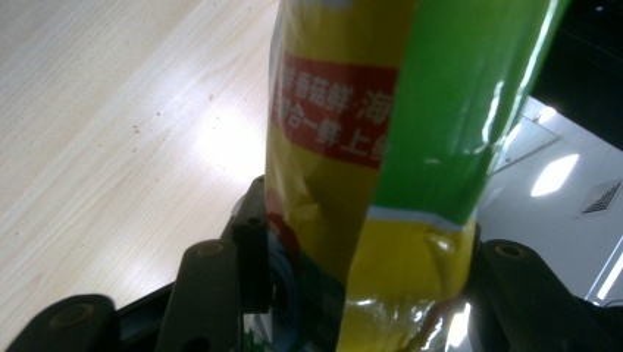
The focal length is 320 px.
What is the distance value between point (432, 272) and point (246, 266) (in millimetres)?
43

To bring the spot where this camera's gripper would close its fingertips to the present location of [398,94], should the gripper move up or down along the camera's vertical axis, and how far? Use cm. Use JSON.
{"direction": "up", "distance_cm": 1.9}

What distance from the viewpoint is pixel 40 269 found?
234mm

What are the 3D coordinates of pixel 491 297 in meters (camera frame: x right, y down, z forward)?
(0.037, 0.025, 0.064)

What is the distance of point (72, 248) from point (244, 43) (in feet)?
0.733

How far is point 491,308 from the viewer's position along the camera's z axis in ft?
0.217

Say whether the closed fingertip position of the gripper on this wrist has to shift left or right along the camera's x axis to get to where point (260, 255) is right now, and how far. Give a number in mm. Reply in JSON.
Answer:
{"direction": "left", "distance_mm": 21}

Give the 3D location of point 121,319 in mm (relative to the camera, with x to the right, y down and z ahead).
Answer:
(-39, 30, 66)

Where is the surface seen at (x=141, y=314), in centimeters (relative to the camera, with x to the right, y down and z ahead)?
(-3.7, 3.0, 6.9)

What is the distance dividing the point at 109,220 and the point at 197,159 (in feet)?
0.331

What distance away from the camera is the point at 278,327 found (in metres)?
0.078

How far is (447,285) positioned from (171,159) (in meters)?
0.282

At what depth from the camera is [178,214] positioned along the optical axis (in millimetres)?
367

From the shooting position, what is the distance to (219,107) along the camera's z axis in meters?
0.317

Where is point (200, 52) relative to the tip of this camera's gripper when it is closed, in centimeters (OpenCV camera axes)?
(-9.5, -10.4, 13.7)

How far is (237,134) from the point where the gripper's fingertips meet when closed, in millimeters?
285

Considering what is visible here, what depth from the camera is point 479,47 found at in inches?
1.86

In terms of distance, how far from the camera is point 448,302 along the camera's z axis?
0.220 feet

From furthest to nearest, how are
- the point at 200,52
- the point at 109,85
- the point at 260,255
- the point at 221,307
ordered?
the point at 200,52
the point at 109,85
the point at 260,255
the point at 221,307

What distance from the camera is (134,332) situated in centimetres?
6.7

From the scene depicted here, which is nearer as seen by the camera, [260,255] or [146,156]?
[260,255]

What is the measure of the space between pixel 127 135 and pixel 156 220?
130 mm

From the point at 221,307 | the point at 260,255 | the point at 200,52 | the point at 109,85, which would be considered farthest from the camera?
the point at 200,52

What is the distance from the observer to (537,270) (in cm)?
6.6
